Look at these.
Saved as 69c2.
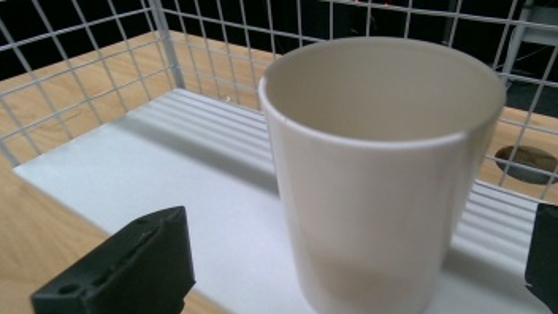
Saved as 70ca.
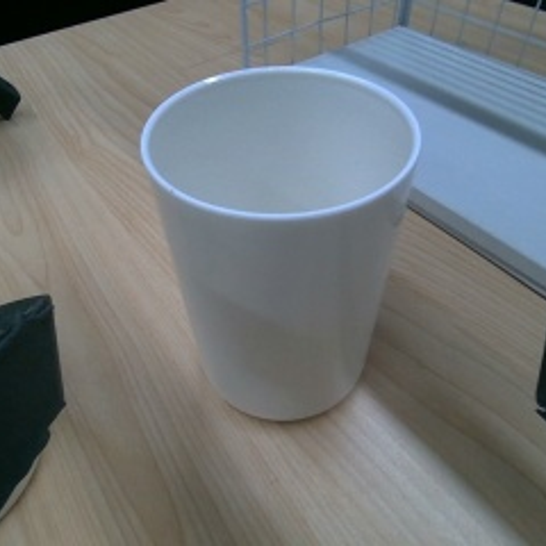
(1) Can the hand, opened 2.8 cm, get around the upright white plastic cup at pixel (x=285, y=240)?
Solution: no
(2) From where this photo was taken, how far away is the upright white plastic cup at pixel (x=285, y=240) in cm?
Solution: 11.1 cm
